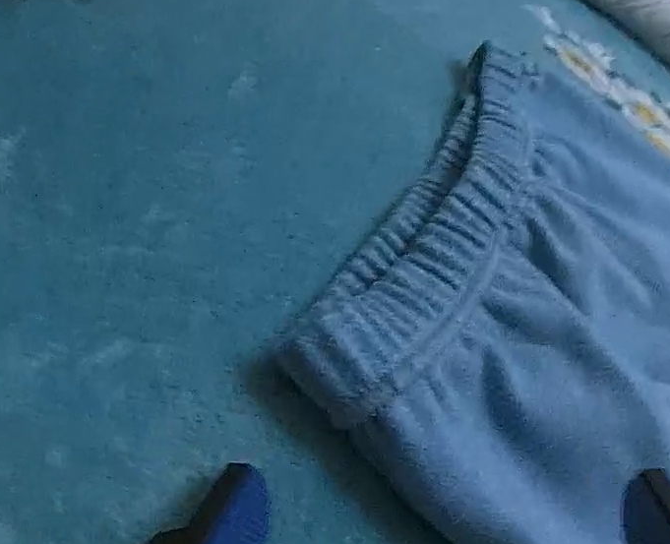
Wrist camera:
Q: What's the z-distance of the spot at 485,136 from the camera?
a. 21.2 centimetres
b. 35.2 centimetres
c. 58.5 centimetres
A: a
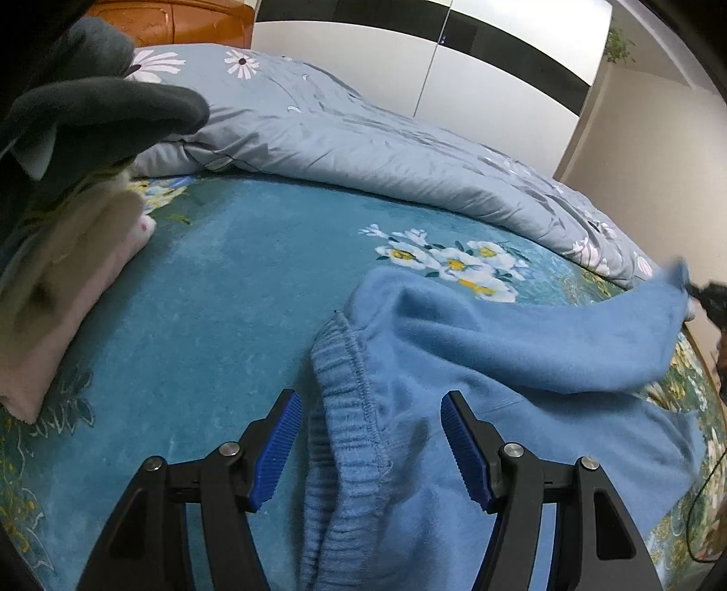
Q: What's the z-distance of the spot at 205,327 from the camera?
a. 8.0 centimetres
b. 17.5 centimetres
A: b
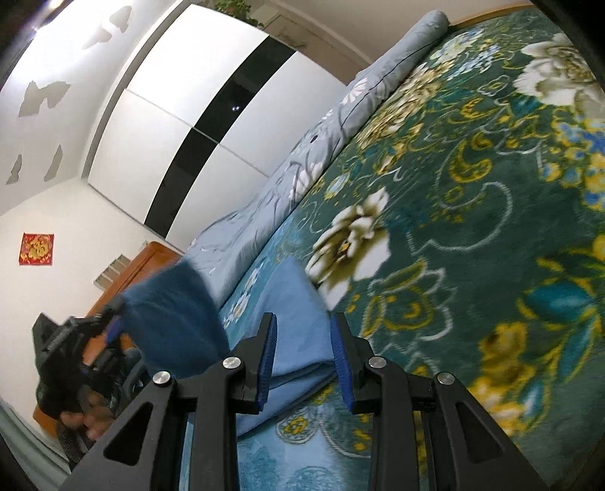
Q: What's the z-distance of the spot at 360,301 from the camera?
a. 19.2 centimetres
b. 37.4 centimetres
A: a
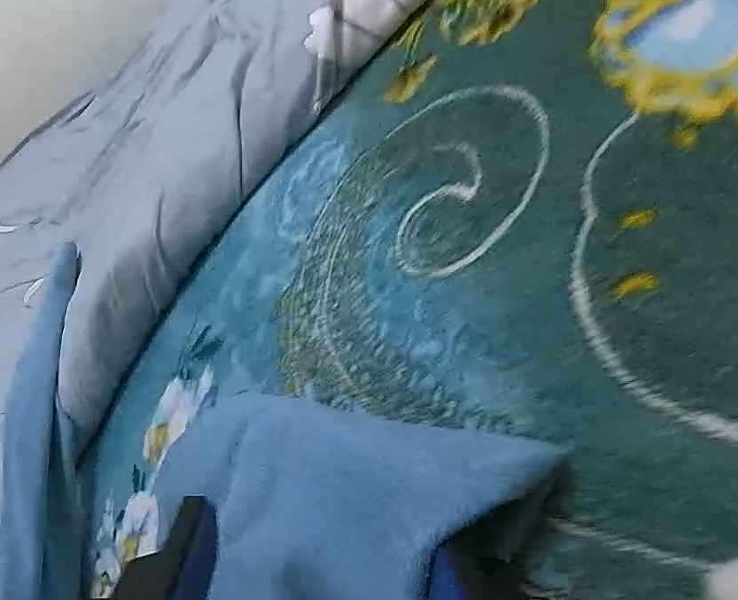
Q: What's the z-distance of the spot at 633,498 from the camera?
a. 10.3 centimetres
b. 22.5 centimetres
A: a
